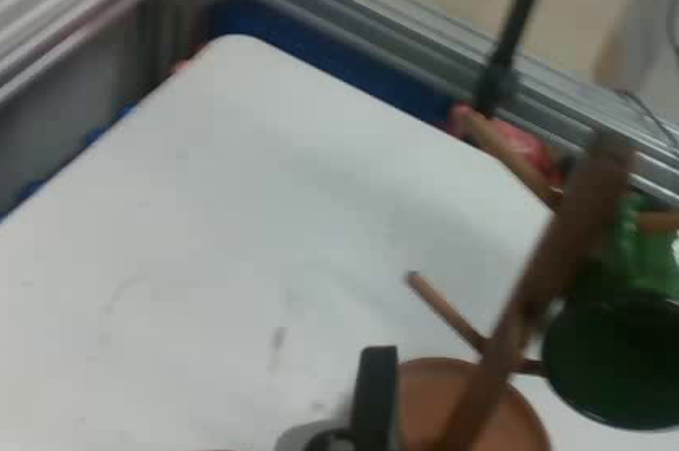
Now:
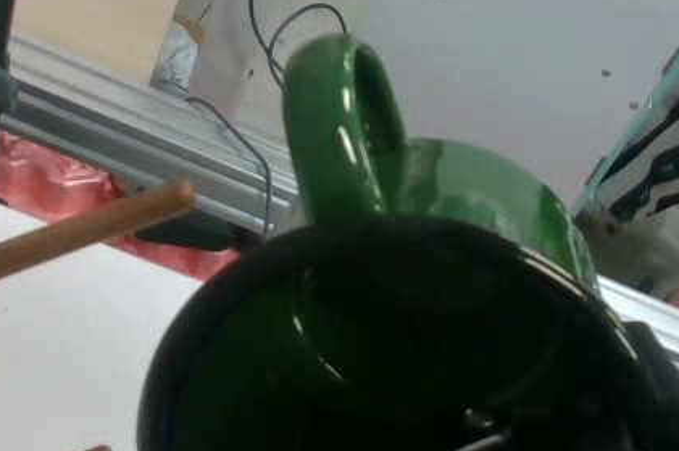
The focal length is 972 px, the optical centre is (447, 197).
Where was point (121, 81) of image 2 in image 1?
[569, 76]
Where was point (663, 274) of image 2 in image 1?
out of view
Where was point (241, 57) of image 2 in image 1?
[651, 56]
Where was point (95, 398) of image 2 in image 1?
hidden
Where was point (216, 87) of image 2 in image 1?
[626, 80]
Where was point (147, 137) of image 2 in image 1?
[588, 121]
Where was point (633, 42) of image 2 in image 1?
out of view
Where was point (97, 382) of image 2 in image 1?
hidden
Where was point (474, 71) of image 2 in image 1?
out of view
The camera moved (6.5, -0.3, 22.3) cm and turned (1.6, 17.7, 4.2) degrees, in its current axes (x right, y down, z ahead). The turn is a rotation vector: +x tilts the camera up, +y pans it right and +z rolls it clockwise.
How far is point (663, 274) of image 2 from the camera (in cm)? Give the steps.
In image 1: out of view, so can't triangulate
Depth: about 188.3 cm
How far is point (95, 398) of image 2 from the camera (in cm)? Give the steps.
In image 1: hidden, so can't triangulate
Depth: about 55.8 cm
